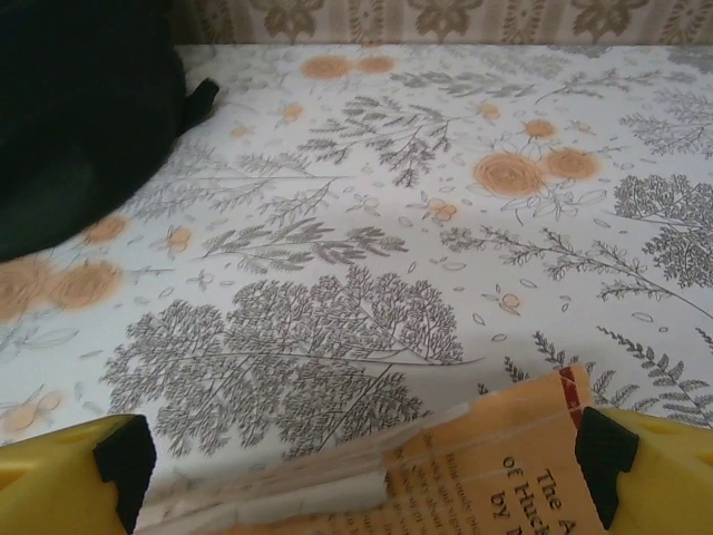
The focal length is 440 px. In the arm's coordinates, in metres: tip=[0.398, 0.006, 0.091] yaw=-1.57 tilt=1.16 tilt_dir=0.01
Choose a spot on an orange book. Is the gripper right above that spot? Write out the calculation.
Orange book: at (500, 457)
Spot straight below the gripper: (370, 491)
Offset right in the picture ≈ 0.041 m
Offset up in the picture ≈ 0.009 m
Picture right, in the arm's axes = (cos(yaw), sin(yaw)) = (cos(-1.57), sin(-1.57)) = (0.001, -1.000)
Picture up, in the arm's axes = (-sin(yaw), cos(yaw)) = (1.000, 0.001)
Move = offset right × picture right + offset up × picture up = 0.041 × (0.001, -1.000) + 0.009 × (1.000, 0.001) = (0.009, -0.041) m
Target = tip + move = (0.398, 0.006) + (0.009, -0.041) = (0.407, -0.035) m
Length of the move = √(0.009² + (-0.041)²) = 0.042 m
Lined up (within 0.02 m)? 0.042 ≥ 0.02, so no
